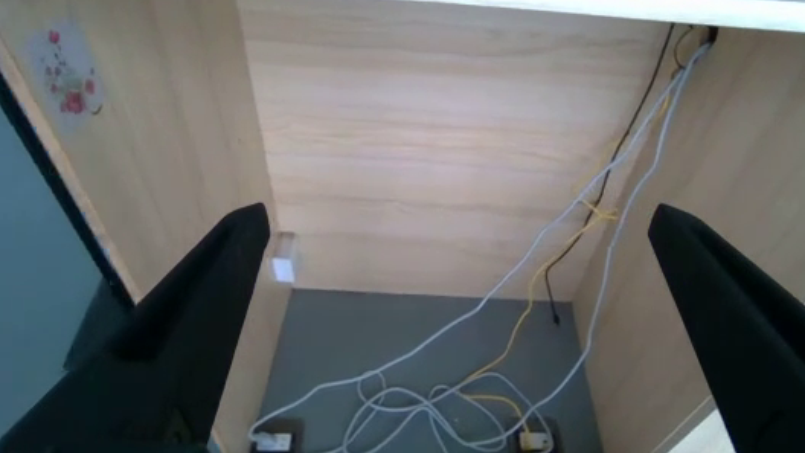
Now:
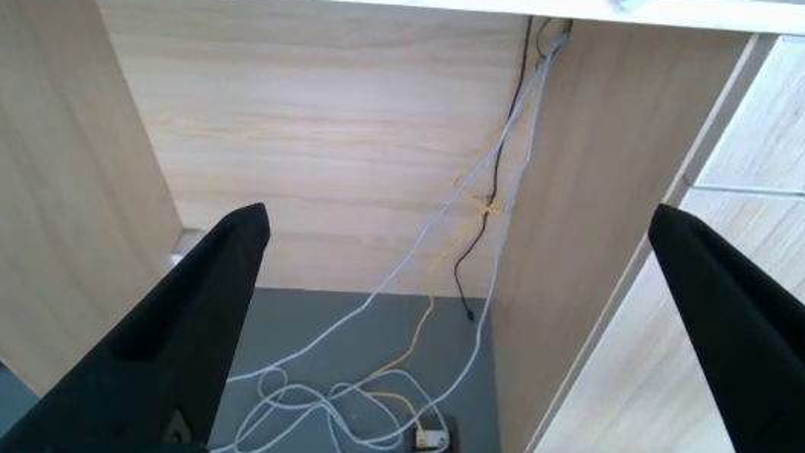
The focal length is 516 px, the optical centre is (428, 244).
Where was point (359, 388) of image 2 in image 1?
[458, 391]
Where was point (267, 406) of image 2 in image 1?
[370, 409]
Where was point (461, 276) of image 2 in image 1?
[551, 280]
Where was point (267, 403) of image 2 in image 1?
[370, 406]
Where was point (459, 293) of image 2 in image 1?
[549, 297]
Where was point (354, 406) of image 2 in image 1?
[455, 409]
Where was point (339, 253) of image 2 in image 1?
[430, 258]
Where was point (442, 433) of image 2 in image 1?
[545, 436]
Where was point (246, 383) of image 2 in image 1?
[347, 387]
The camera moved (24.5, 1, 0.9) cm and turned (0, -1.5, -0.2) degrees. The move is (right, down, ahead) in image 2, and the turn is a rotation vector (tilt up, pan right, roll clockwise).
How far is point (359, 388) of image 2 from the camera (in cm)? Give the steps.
In image 1: (458, 391)
Lens distortion: small
Corrected for the turn = (458, 391) rotated by (0, 1.5, 0.2) degrees = (471, 391)
Shift in x = 471 - 359 = 112 px
Pixels from centre = 471 - 428 = 43 px
Depth = (focal length · move right - pixels from centre · move ahead) / shift = (516 · 24.5 - 43 · 0.9) / 112 = (12642 - 38.7) / 112 = 12603.3 / 112 = 112.5 cm
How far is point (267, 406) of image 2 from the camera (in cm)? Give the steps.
In image 1: (370, 409)
Lens distortion: small
Corrected for the turn = (370, 409) rotated by (0, 1.5, 0.2) degrees = (383, 408)
Shift in x = 383 - 267 = 116 px
Pixels from centre = 383 - 428 = -45 px
Depth = (focal length · move right - pixels from centre · move ahead) / shift = (516 · 24.5 - (-45) · 0.9) / 116 = (12642 - (-40.5)) / 116 = 12682.5 / 116 = 109.3 cm
